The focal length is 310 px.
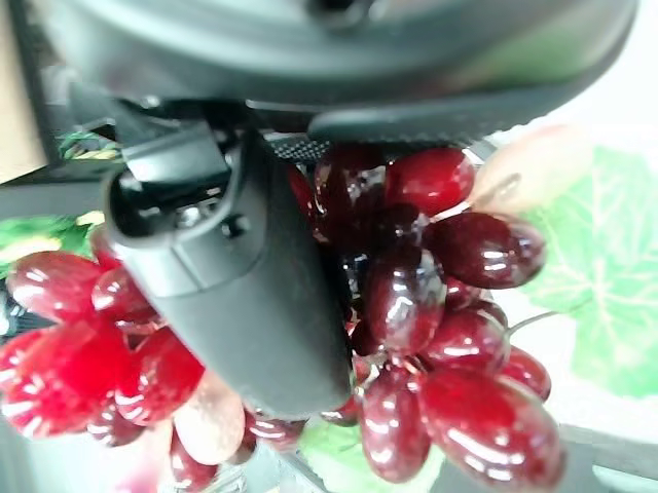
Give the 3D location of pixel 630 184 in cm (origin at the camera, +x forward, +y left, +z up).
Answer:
(14.6, -14.3, 3.2)

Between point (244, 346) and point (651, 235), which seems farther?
point (651, 235)

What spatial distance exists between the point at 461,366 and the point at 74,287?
0.120 meters

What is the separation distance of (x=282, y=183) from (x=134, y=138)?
0.027m

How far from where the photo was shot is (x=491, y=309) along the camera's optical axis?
0.100 meters

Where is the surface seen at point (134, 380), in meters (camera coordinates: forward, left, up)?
(0.091, 0.056, -0.037)

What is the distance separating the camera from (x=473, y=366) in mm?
91

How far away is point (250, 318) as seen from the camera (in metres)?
0.064

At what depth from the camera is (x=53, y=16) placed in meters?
0.038

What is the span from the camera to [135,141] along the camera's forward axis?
0.054 m

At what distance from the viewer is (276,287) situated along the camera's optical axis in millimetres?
64

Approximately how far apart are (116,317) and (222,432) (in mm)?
52

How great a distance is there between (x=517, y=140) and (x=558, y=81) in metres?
0.074

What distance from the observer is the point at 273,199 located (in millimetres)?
61

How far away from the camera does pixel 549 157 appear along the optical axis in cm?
10.2

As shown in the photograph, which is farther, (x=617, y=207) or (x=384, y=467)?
(x=617, y=207)

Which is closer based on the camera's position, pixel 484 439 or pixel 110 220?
pixel 110 220
